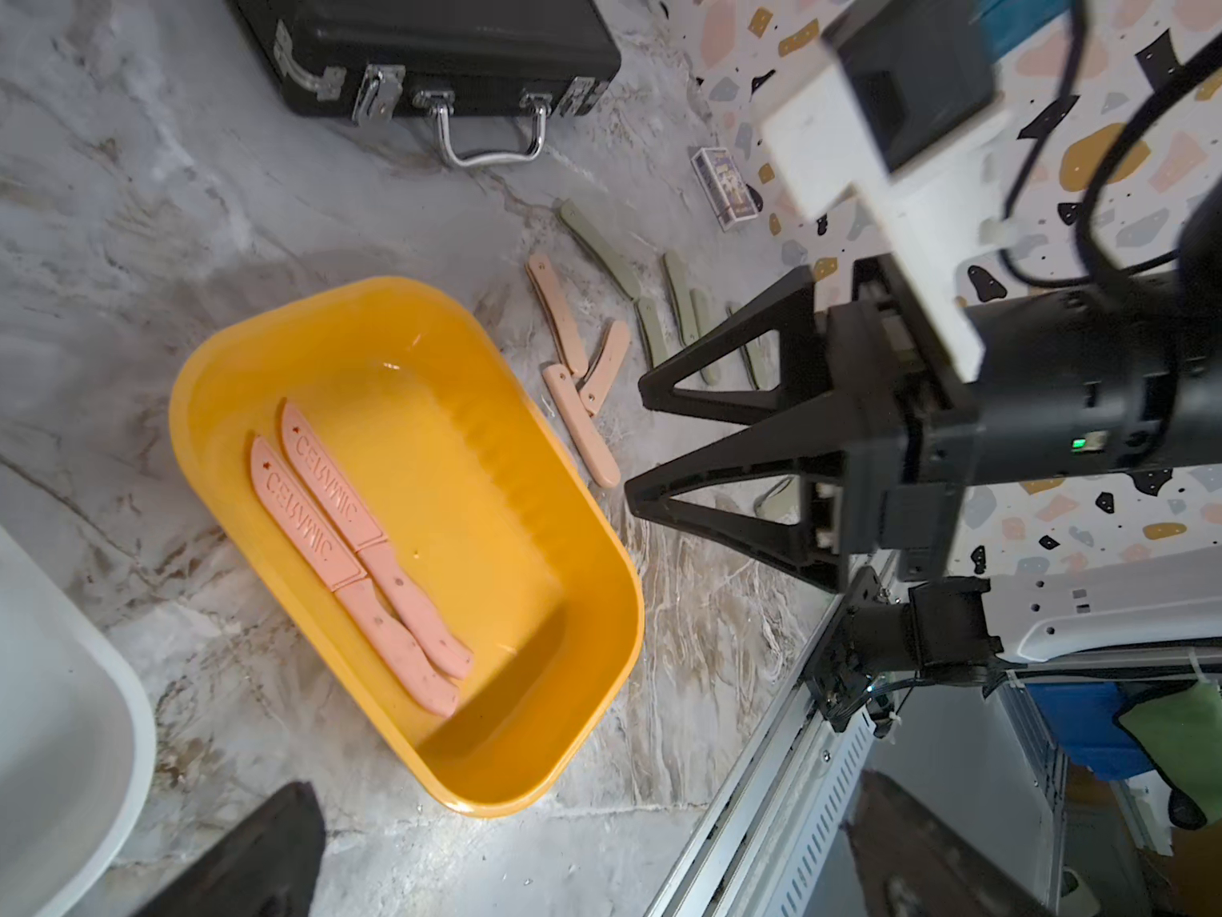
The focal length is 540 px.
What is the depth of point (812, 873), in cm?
46.1
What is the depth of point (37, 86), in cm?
26.2
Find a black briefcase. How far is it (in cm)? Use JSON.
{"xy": [369, 62], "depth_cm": 32.0}
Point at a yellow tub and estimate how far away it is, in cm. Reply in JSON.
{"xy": [385, 362], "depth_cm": 32.3}
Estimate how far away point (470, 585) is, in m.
0.33
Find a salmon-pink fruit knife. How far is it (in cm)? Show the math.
Pixel: (278, 488)
Endpoints: (250, 452), (449, 715)
Apparent size = √((449 − 250)² + (715 − 452)²) = 330 px
True size ≈ 16.5 cm
Distance from the camera = focal length × true size / apparent size = 540 × 16.5 / 330 = 27.0 cm
